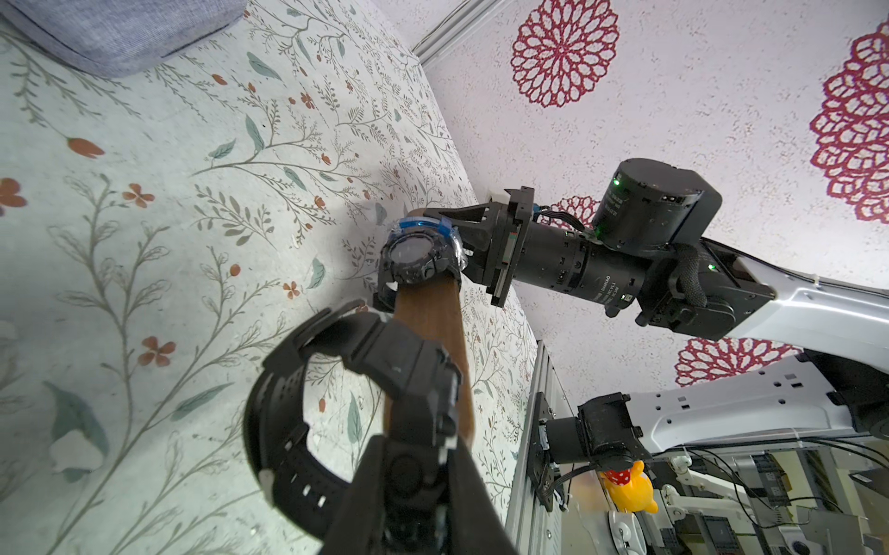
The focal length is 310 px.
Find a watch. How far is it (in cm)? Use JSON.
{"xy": [421, 253], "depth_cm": 21.0}
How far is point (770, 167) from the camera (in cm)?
58.4
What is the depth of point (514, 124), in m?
0.752
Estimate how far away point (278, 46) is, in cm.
27.8
